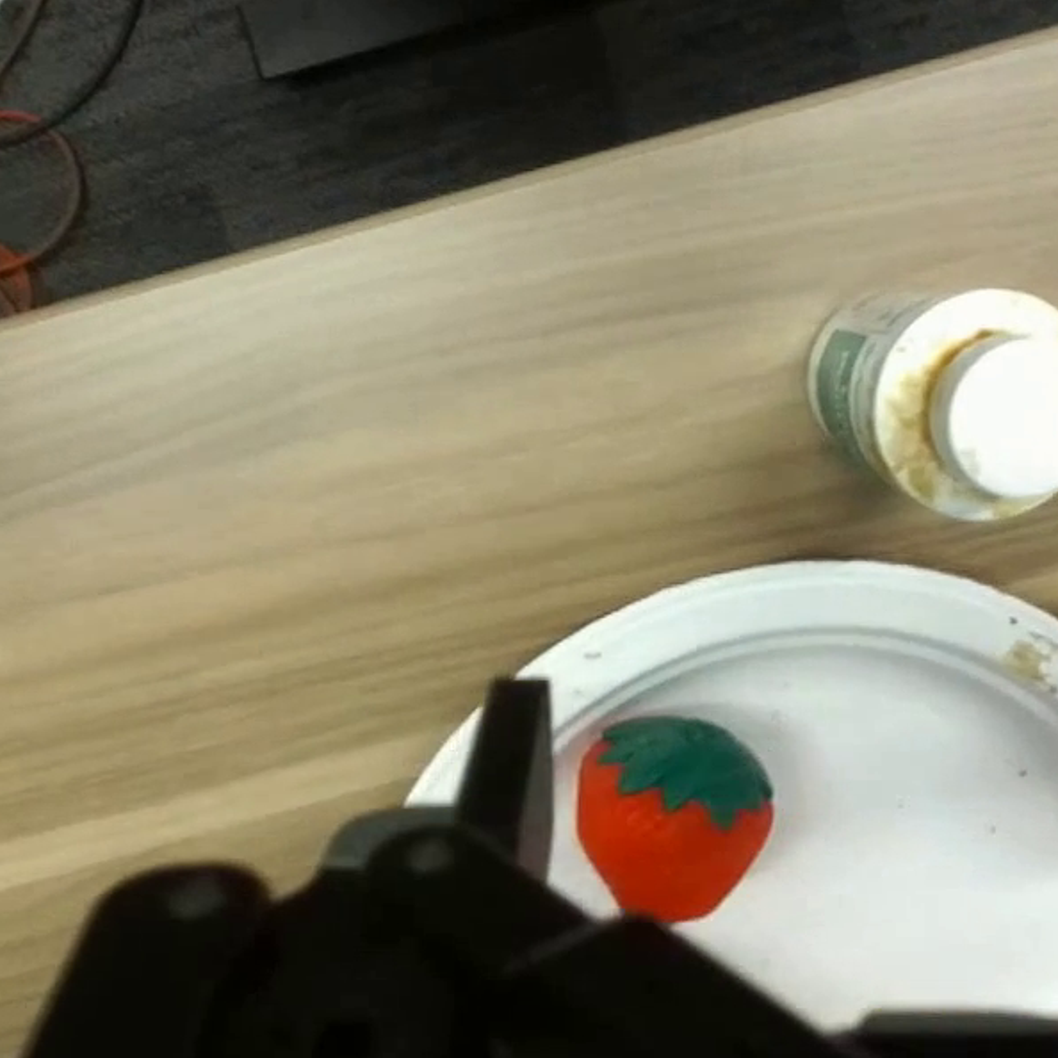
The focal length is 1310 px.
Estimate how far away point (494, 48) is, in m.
1.307
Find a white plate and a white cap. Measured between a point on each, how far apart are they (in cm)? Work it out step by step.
White plate: pixel (998, 870), depth ≈ 33.2 cm
White cap: pixel (1021, 389), depth ≈ 21.4 cm
Offset in the image plane ≈ 11.1 cm
Depth offset = 33.2 - 21.4 = 11.8 cm
Distance = √(offset in the image plane² + depth offset²) = √(11.1² + 11.8²) = 16.2 cm
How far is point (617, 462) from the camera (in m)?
0.310
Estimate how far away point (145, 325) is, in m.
0.299
